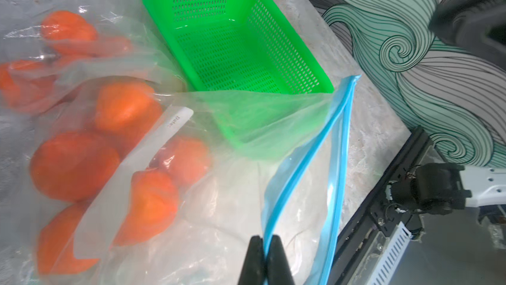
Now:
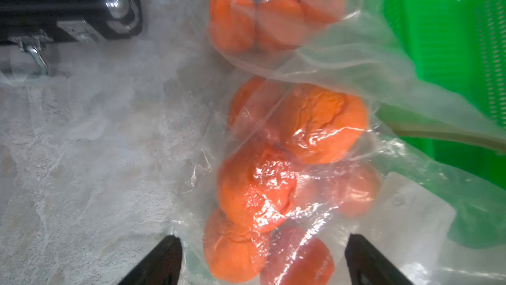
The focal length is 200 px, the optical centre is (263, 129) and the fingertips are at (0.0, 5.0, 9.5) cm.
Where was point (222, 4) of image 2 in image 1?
[4, 75]
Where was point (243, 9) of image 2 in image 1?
[27, 72]
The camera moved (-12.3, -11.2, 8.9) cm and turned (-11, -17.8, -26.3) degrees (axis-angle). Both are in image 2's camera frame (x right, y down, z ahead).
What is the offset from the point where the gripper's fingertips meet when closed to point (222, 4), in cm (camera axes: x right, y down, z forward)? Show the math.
Match in image 1: (4, 75)
Lens distortion: small
With the camera's turn undone = (4, 75) rotated by (11, 17.8, 26.3) degrees = (153, -30)
Shift in x = 153 - 222 = -69 px
Pixels from centre = 153 - 263 = -110 px
Depth = (focal length * move right - pixels from centre * move ahead) / shift = (200 * (-12.3) - (-110) * 8.9) / (-69) = (-2460 - (-979)) / (-69) = -1481 / (-69) = 21.5 cm
Right of the camera ≈ -4.4 cm
Down from the camera ≈ -12.6 cm
Offset = (right, down, depth) - fingertips = (-4.4, -12.6, 21.5) - (0.0, 5.0, 9.5) = (-4.4, -17.6, 12.0) cm
Between the fingers? no
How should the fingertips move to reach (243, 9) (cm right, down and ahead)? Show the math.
Match in image 1: (27, 72)
Lens distortion: small
With the camera's turn undone = (27, 72) rotated by (11, 17.8, 26.3) degrees = (168, -28)
Shift in x = 168 - 243 = -75 px
Pixels from centre = 168 - 263 = -95 px
Depth = (focal length * move right - pixels from centre * move ahead) / shift = (200 * (-12.3) - (-95) * 8.9) / (-75) = (-2460 - (-845.5)) / (-75) = -1614.5 / (-75) = 21.5 cm
Right of the camera ≈ -2.2 cm
Down from the camera ≈ -12.0 cm
Offset = (right, down, depth) - fingertips = (-2.2, -12.0, 21.5) - (0.0, 5.0, 9.5) = (-2.2, -17.0, 12.0) cm
Between the fingers? no
